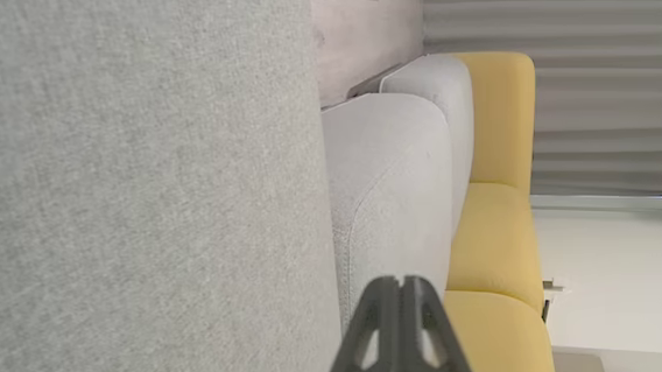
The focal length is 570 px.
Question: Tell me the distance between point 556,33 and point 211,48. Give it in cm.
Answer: 354.0

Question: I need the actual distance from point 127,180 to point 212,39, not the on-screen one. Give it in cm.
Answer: 8.5

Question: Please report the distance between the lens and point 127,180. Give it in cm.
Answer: 18.7

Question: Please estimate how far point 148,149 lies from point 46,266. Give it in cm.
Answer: 5.6

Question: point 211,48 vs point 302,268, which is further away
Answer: point 302,268

